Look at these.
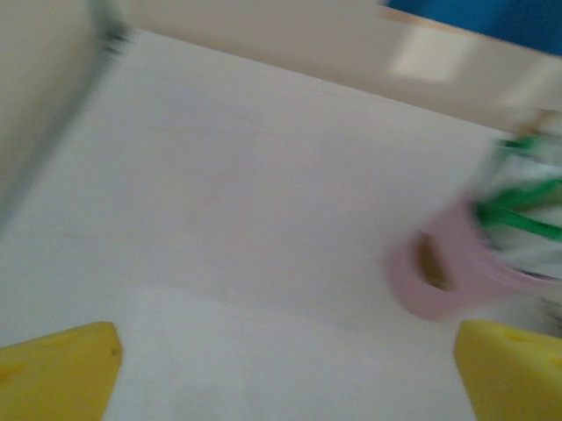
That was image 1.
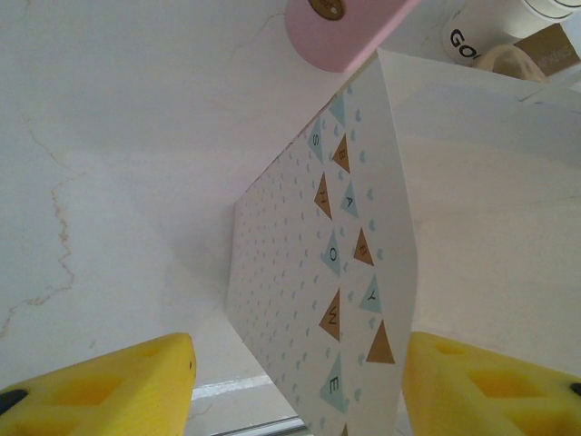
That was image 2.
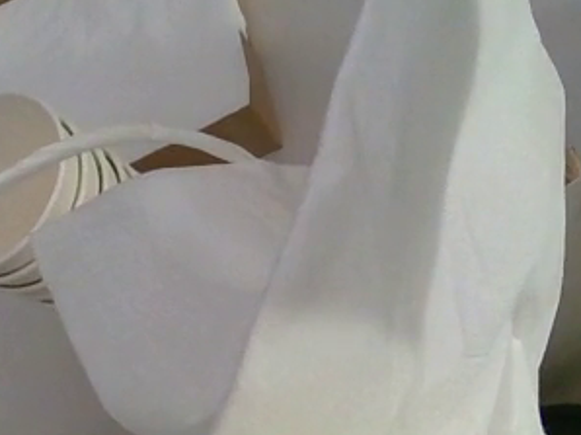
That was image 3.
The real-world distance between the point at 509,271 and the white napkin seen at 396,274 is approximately 34mm.
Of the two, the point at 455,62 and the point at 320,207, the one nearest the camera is the point at 320,207.
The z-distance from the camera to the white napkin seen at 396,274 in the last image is 94mm.
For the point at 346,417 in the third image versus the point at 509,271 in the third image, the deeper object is the point at 509,271 in the third image.
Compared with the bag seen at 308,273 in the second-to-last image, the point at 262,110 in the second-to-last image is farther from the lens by 217mm.
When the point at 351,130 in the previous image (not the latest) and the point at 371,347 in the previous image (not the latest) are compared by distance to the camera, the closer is the point at 371,347 in the previous image (not the latest).
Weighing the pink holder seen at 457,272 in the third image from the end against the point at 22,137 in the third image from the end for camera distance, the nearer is the pink holder seen at 457,272 in the third image from the end.
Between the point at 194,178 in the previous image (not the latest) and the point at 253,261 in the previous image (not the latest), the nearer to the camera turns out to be the point at 253,261 in the previous image (not the latest).
